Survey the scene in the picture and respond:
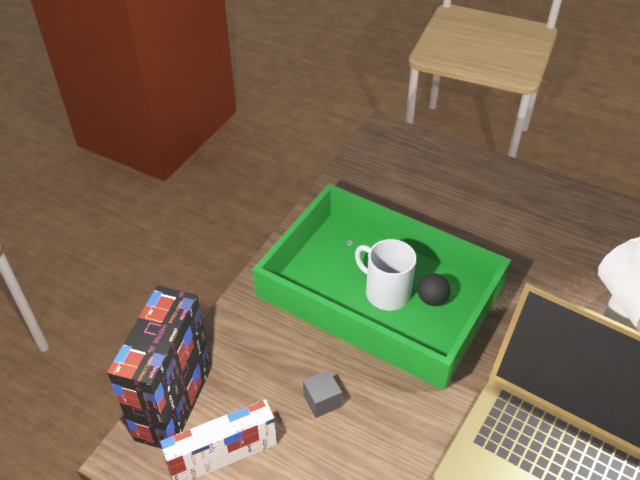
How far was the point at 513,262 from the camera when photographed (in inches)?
54.86

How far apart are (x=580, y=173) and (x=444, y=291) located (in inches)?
66.07

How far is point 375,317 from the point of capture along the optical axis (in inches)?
51.26

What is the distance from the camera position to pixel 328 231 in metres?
1.45

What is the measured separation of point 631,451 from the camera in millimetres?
1118

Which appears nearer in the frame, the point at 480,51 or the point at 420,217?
the point at 420,217

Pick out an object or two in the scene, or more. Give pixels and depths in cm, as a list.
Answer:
- mug (388, 284): 125.9 cm
- box (220, 442): 105.9 cm

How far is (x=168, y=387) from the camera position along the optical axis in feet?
3.45

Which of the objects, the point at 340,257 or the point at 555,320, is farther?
the point at 340,257

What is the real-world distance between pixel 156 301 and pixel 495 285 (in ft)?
1.89

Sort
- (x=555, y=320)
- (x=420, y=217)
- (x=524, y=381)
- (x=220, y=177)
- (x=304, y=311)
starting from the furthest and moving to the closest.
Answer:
(x=220, y=177)
(x=420, y=217)
(x=304, y=311)
(x=524, y=381)
(x=555, y=320)

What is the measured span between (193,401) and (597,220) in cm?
87.2

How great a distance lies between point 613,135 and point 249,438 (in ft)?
7.60

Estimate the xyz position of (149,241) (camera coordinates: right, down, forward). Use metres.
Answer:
(-0.587, 0.005, 2.507)

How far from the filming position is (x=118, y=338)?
2.23 m

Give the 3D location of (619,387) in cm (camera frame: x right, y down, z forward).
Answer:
(44.8, 22.0, 108.8)

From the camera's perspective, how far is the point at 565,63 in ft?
10.60

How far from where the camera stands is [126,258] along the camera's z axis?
2.46 meters
